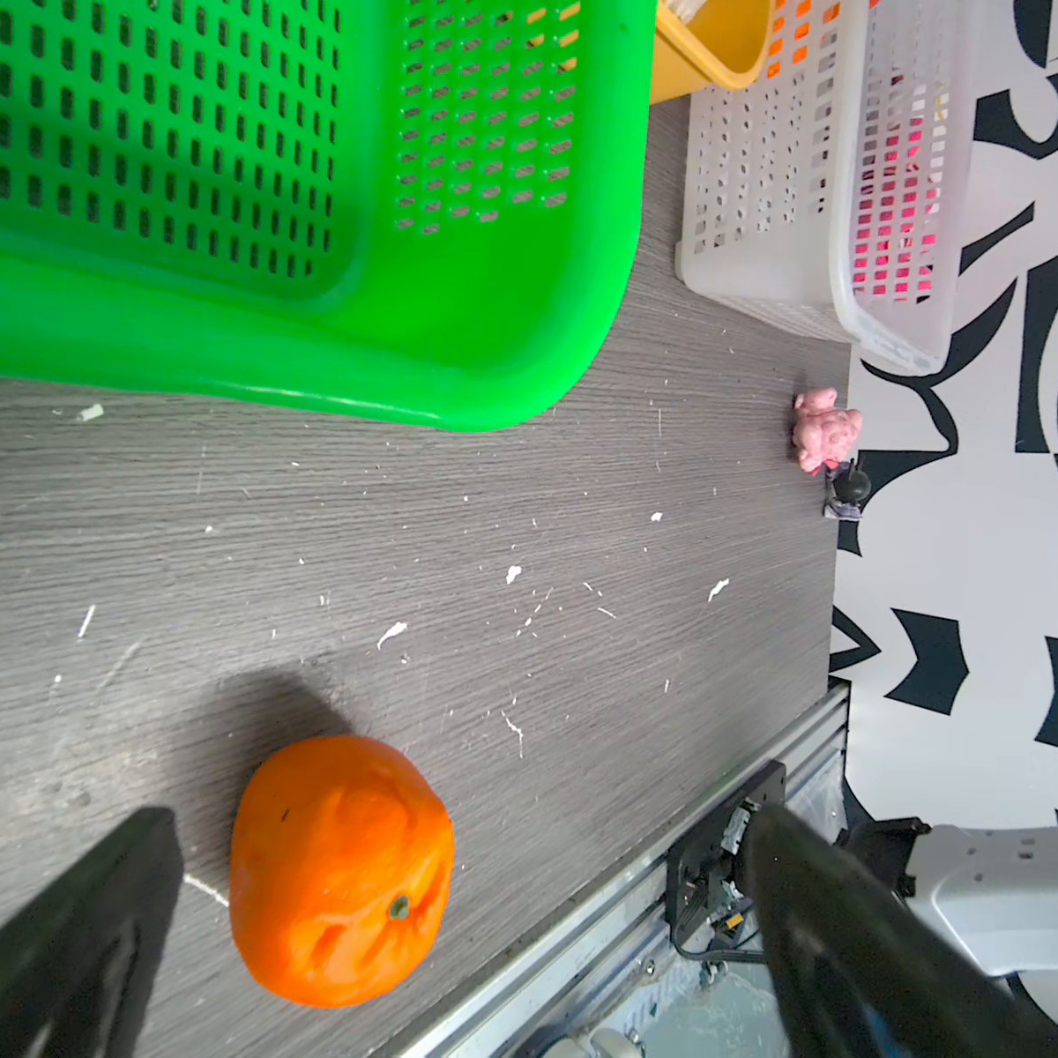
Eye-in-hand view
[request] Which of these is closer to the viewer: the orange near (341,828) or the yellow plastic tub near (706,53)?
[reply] the orange
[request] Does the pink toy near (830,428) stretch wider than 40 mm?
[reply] yep
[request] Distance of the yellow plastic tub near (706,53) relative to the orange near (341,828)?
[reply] roughly 319 mm
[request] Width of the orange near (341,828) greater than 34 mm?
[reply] yep
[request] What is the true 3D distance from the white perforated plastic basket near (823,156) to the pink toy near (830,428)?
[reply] roughly 283 mm
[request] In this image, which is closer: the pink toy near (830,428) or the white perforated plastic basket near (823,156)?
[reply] the white perforated plastic basket
